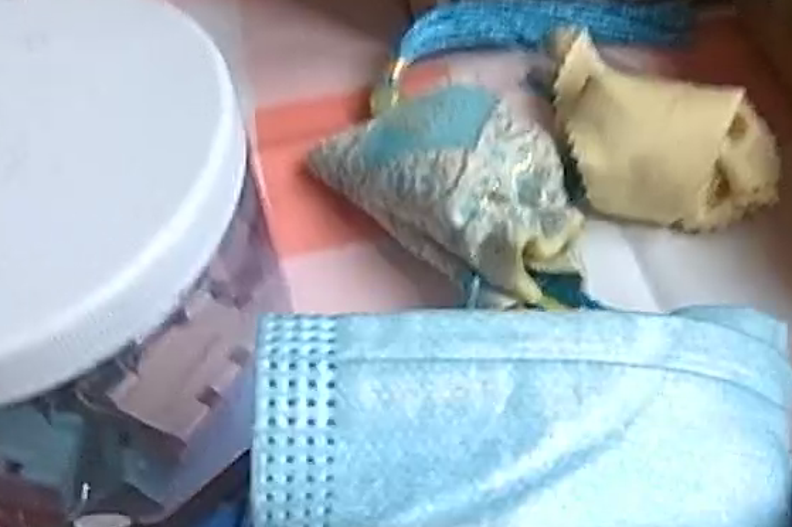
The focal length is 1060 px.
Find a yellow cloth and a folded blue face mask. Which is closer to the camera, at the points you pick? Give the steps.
Yellow cloth: at (662, 150), depth ≈ 23.5 cm
Folded blue face mask: at (522, 473), depth ≈ 11.9 cm
Comparison: 11.9 < 23.5
Closer to the camera: folded blue face mask
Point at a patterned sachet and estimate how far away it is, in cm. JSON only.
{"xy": [466, 187], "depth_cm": 22.5}
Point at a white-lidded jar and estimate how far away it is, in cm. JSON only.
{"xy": [10, 230], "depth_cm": 16.1}
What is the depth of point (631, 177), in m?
0.236
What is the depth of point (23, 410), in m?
0.157
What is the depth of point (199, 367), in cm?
18.4
